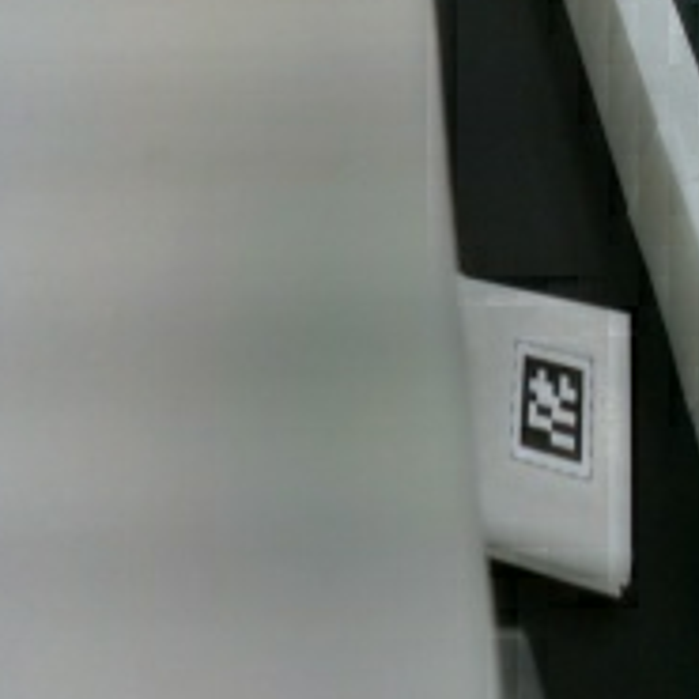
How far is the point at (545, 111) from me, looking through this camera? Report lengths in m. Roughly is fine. Depth: 0.25 m.
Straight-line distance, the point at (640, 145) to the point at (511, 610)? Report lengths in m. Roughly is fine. It's about 0.11 m.
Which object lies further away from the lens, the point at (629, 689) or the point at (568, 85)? The point at (568, 85) is further.
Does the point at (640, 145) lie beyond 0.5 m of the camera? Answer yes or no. No
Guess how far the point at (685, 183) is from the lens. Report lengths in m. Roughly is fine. It's 0.20 m away.
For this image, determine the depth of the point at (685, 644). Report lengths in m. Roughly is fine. It's roughly 0.19 m from the lens.
